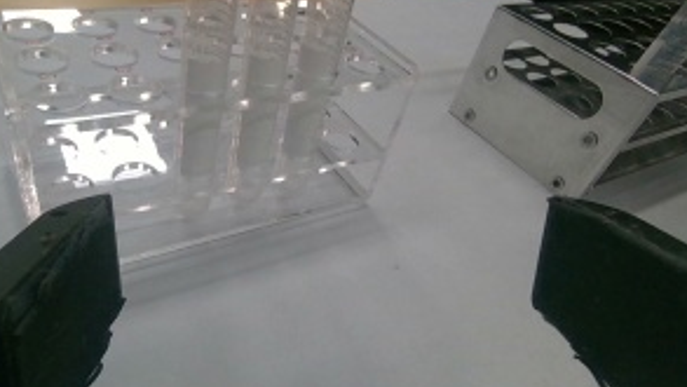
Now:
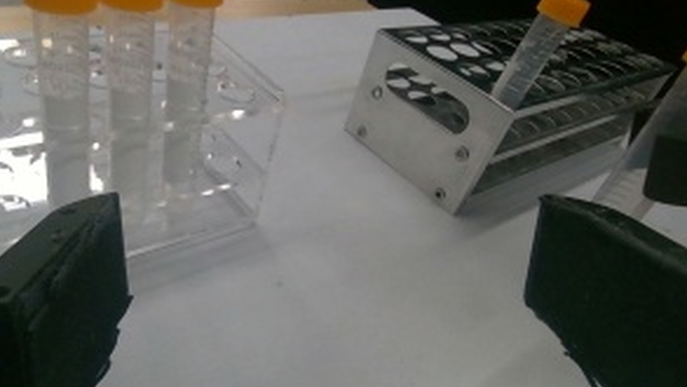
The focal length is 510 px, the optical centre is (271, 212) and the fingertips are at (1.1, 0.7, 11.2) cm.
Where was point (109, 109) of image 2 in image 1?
[244, 75]
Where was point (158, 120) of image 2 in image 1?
[288, 90]
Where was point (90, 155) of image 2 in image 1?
[221, 124]
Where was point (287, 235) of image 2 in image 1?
[399, 218]
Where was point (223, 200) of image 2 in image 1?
[334, 179]
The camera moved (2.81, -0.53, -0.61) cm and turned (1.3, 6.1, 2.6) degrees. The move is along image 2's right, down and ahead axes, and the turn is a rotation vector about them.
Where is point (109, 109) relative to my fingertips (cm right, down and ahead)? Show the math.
Match in image 1: (244, 75)
Lens distortion: small
With the camera's turn undone = (244, 75) rotated by (-1.3, -6.1, -2.6) degrees = (183, 88)
Disparity in x = 183 - 109 = 74 px
Pixels from centre = 183 - 271 = -88 px
Depth = (focal length · move right - pixels from centre · move ahead) / disparity = (510 · 2.81 - (-88) · (-0.61)) / 74 = (1433.1 - 53.68) / 74 = 1379.42 / 74 = 18.6 cm
Right of the camera = (x - centre x) · depth / focal length = (109 - 271) · 18.6 / 510 = -5.9 cm
Down from the camera = (y - centre y) · depth / focal length = (109 - 212) · 18.6 / 510 = -3.8 cm
Offset = (right, down, depth) - fingertips = (-5.9, -3.8, 18.6) - (1.1, 0.7, 11.2) = (-7.0, -4.5, 7.4) cm
Between the fingers? no
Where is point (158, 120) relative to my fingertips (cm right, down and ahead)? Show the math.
Match in image 1: (288, 90)
Lens distortion: small
With the camera's turn undone = (288, 90) rotated by (-1.3, -6.1, -2.6) degrees = (228, 102)
Disparity in x = 228 - 158 = 70 px
Pixels from centre = 228 - 271 = -43 px
Depth = (focal length · move right - pixels from centre · move ahead) / disparity = (510 · 2.81 - (-43) · (-0.61)) / 70 = (1433.1 - 26.23) / 70 = 1406.87 / 70 = 20.1 cm
Right of the camera = (x - centre x) · depth / focal length = (158 - 271) · 20.1 / 510 = -4.5 cm
Down from the camera = (y - centre y) · depth / focal length = (120 - 212) · 20.1 / 510 = -3.6 cm
Offset = (right, down, depth) - fingertips = (-4.5, -3.6, 20.1) - (1.1, 0.7, 11.2) = (-5.6, -4.3, 8.9) cm
Between the fingers? no
